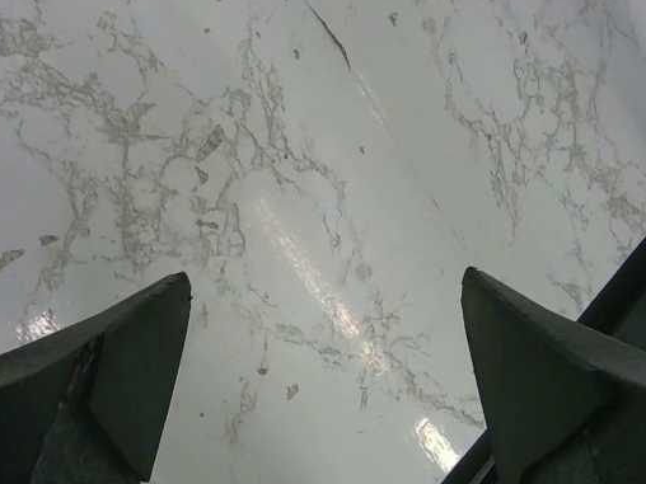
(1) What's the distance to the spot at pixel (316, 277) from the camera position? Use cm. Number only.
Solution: 33.7
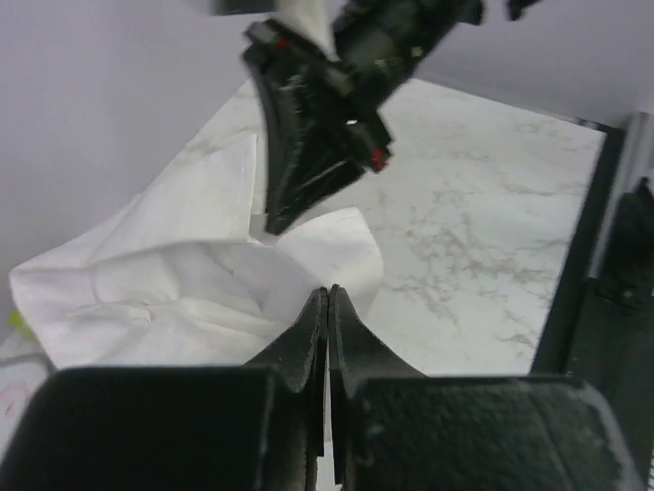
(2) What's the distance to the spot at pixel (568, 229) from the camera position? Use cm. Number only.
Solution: 63.1
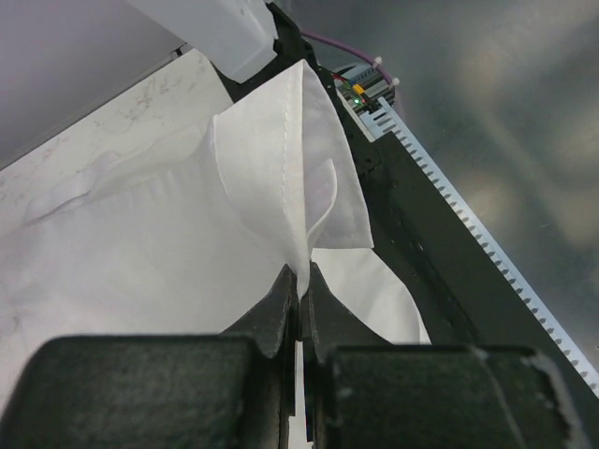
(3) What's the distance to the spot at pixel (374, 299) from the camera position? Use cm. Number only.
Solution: 37.4
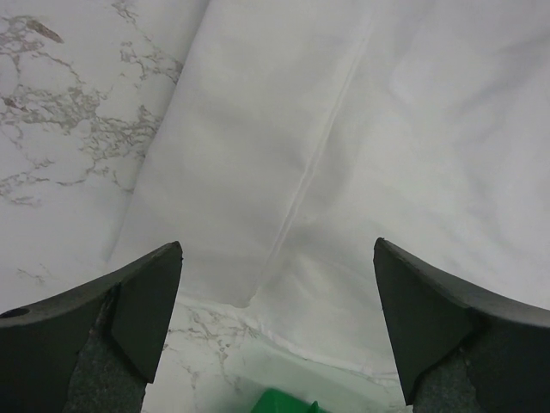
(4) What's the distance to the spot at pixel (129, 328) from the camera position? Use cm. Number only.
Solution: 9.7
